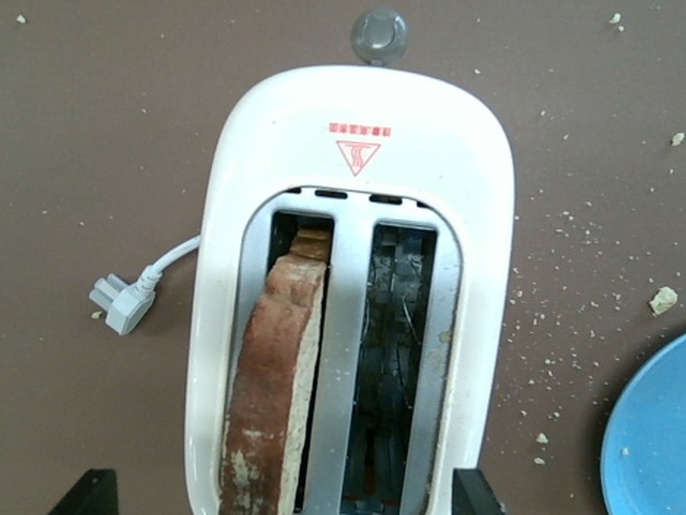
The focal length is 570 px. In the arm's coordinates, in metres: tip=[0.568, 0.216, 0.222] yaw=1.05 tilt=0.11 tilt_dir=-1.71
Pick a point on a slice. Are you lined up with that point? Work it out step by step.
Slice: pixel (275, 422)
Spot straight below the gripper: (290, 470)
Gap right in the image ≈ -0.004 m
Gap up in the image ≈ 0.016 m
Image right, in the arm's axes = (cos(yaw), sin(yaw)) = (cos(1.05), sin(1.05)) = (0.498, 0.867)
Image up, in the arm's axes = (-sin(yaw), cos(yaw)) = (-0.867, 0.498)
Move = gap right × image right + gap up × image up = -0.004 × (0.498, 0.867) + 0.016 × (-0.867, 0.498) = (-0.016, 0.004) m
New position = tip + move = (0.568, 0.216) + (-0.016, 0.004) = (0.552, 0.220) m
Length of the move = √((-0.016)² + 0.004²) = 0.016 m
Lined up (within 0.02 m)? 0.016 < 0.02, so yes
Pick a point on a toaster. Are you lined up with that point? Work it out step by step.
Toaster: pixel (347, 129)
Spot straight below the gripper: (290, 470)
Gap right in the image ≈ 0.015 m
Gap up in the image ≈ 0.107 m
Image right, in the arm's axes = (cos(yaw), sin(yaw)) = (cos(1.05), sin(1.05)) = (0.498, 0.867)
Image up, in the arm's axes = (-sin(yaw), cos(yaw)) = (-0.867, 0.498)
Move = gap right × image right + gap up × image up = 0.015 × (0.498, 0.867) + 0.107 × (-0.867, 0.498) = (-0.085, 0.066) m
New position = tip + move = (0.568, 0.216) + (-0.085, 0.066) = (0.483, 0.282) m
Length of the move = √((-0.085)² + 0.066²) = 0.108 m
Lined up (within 0.02 m)? 0.108 ≥ 0.02, so no
